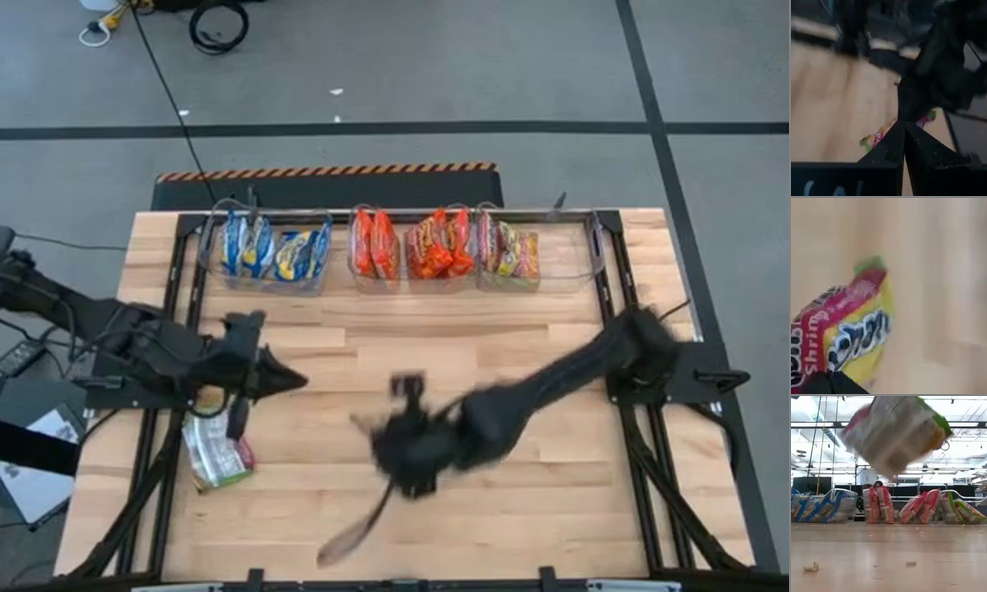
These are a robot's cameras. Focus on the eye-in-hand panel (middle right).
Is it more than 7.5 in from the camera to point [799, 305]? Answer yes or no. yes
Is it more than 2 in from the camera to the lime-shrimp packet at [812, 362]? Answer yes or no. yes
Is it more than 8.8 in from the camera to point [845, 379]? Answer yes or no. no
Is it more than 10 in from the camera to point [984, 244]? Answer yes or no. yes
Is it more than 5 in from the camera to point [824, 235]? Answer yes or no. yes
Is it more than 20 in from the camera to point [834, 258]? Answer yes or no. no
